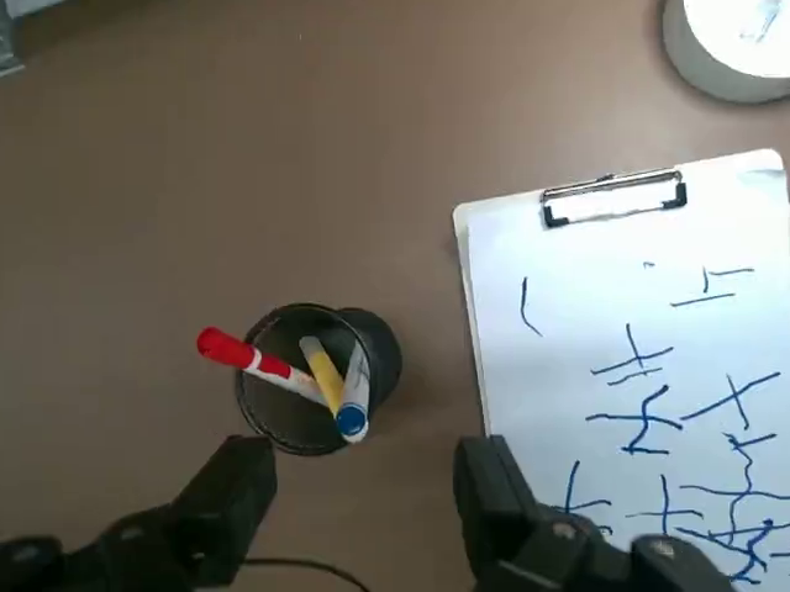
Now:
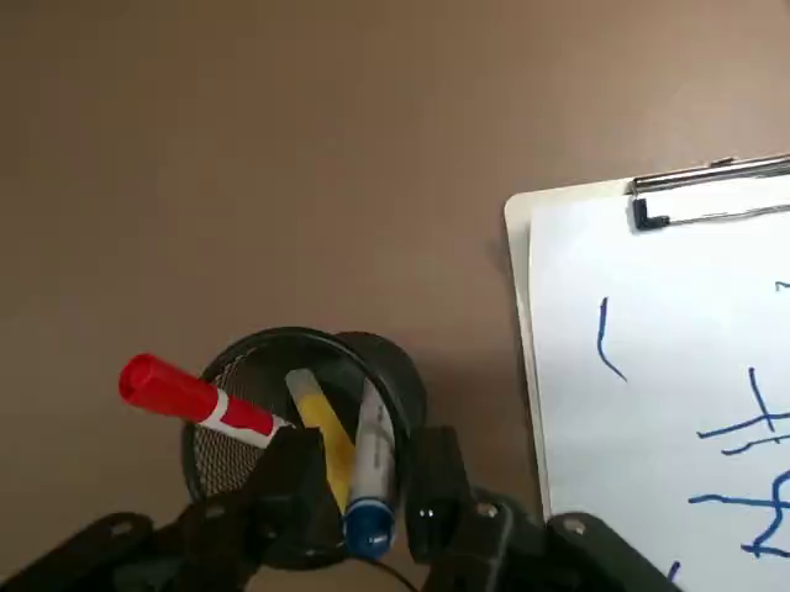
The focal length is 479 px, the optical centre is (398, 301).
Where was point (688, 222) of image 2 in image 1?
[582, 221]
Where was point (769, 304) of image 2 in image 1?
[640, 279]
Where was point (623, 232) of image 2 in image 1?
[537, 229]
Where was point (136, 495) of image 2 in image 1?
[192, 432]
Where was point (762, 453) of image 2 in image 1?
[635, 383]
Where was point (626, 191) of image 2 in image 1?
[538, 200]
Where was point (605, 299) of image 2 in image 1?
[525, 278]
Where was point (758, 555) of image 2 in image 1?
[632, 453]
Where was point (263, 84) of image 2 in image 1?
[273, 124]
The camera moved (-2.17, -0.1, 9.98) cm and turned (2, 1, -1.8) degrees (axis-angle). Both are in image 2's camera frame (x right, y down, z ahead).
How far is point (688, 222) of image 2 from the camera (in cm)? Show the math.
Match in image 1: (582, 221)
Lens distortion: small
Corrected for the turn = (582, 221) rotated by (-2, -1, 1.8) degrees = (574, 244)
Parallax in x = 574 - 688 = -114 px
Pixels from centre = 574 - 398 = 176 px
Depth = (focal length · move right - pixels from centre · move ahead) / parallax = (479 · (-2.17) - 176 · 9.98) / (-114) = (-1039.43 - 1756.48) / (-114) = -2795.91 / (-114) = 24.5 cm
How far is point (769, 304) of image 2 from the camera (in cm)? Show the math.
Match in image 1: (640, 279)
Lens distortion: small
Corrected for the turn = (640, 279) rotated by (-2, -1, 1.8) degrees = (630, 303)
Parallax in x = 630 - 769 = -139 px
Pixels from centre = 630 - 398 = 232 px
Depth = (focal length · move right - pixels from centre · move ahead) / parallax = (479 · (-2.17) - 232 · 9.98) / (-139) = (-1039.43 - 2315.36) / (-139) = -3354.79 / (-139) = 24.1 cm
